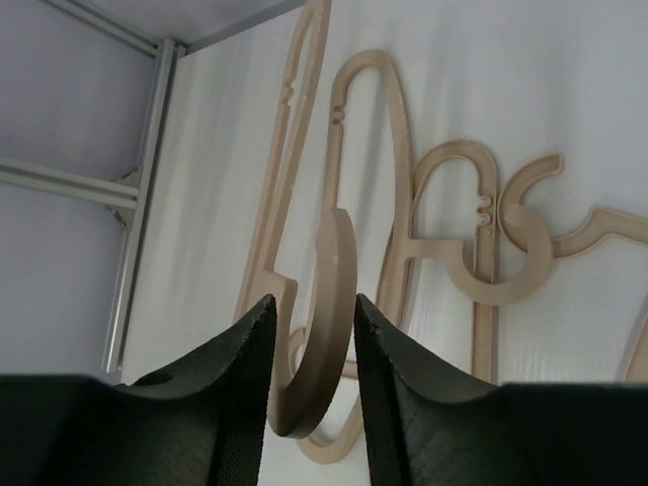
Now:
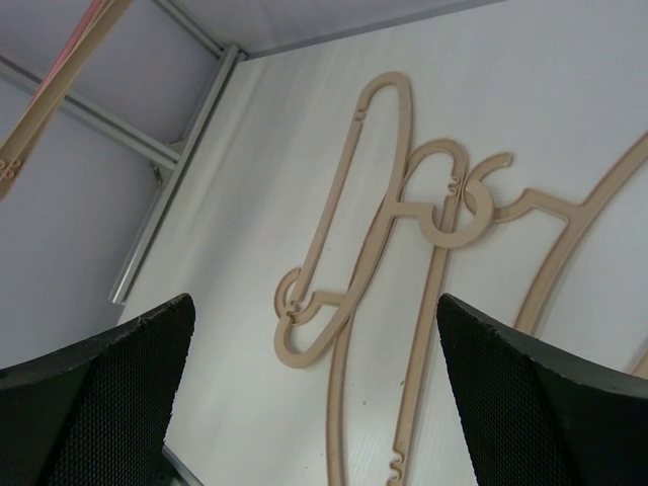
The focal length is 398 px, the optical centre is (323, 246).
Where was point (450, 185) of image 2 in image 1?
[479, 209]
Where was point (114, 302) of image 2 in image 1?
[109, 370]
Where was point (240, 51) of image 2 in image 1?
[177, 44]
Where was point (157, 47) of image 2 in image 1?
[76, 65]
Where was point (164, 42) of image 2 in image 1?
[83, 56]
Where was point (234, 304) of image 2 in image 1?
hidden
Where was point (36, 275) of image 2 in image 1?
[12, 367]
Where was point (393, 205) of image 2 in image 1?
[406, 242]
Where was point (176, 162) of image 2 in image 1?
[136, 199]
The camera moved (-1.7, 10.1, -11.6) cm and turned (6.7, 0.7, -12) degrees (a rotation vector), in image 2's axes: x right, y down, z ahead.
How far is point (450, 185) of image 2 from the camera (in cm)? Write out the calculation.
In image 1: (479, 209)
Lens distortion: small
Corrected for the turn = (479, 209) rotated by (-6.7, -0.7, 12) degrees = (473, 288)
Parallax in y = 288 - 185 = 103 px
Pixels from centre = 288 - 246 = 42 px
Depth = (focal length · move down - pixels from centre · move ahead) / parallax = (398 · 10.1 - 42 · (-11.6)) / 103 = (4019.8 - (-487.2)) / 103 = 4507 / 103 = 43.8 cm
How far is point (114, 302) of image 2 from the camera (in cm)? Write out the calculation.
In image 1: (109, 370)
Lens distortion: small
Corrected for the turn = (109, 370) rotated by (-6.7, -0.7, 12) degrees = (67, 373)
Parallax in y = 373 - 302 = 71 px
Pixels from centre = 373 - 246 = 127 px
Depth = (focal length · move down - pixels from centre · move ahead) / parallax = (398 · 10.1 - 127 · (-11.6)) / 71 = (4019.8 - (-1473.2)) / 71 = 5493 / 71 = 77.4 cm
